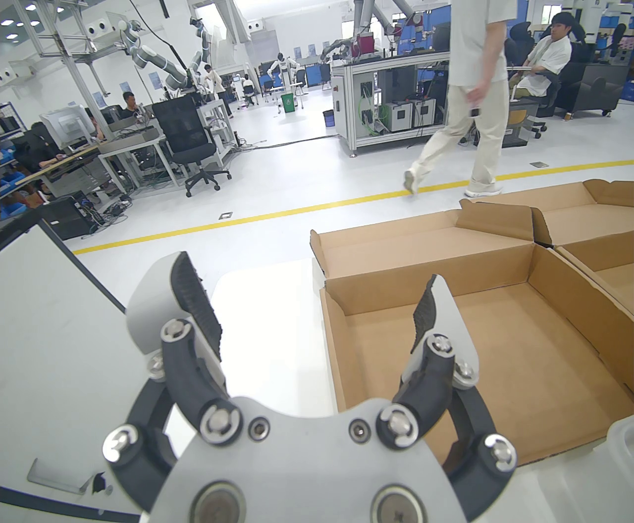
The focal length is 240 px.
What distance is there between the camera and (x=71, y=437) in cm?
35.7

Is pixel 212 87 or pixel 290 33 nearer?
pixel 212 87

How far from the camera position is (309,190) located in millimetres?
2398

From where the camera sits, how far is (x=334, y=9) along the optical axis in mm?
4353

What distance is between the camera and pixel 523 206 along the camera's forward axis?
345mm

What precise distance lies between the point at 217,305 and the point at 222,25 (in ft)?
20.030

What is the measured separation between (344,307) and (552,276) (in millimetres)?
289

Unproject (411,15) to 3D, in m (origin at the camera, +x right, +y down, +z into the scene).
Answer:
(1.103, -2.662, 2.317)

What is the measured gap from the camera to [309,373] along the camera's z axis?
0.320 meters

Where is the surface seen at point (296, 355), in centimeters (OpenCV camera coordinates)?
(-1.6, 13.3, 34.3)

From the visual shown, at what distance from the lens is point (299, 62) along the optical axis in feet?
17.012

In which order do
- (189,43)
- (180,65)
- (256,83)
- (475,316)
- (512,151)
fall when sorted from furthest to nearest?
(256,83) → (189,43) → (180,65) → (512,151) → (475,316)

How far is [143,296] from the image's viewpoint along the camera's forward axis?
88 mm

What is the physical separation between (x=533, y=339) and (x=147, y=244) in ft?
8.527

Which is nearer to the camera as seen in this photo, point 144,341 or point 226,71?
point 144,341

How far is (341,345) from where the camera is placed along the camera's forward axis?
0.272 metres

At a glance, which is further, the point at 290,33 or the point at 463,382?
the point at 290,33

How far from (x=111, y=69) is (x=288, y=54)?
11.593 ft

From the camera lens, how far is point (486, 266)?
1.107ft

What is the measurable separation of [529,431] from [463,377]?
0.250 metres

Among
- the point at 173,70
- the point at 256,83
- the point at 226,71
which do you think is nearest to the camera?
the point at 173,70

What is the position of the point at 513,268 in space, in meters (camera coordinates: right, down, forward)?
(0.305, 0.005, 0.338)

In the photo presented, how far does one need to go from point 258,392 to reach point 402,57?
323.6 centimetres
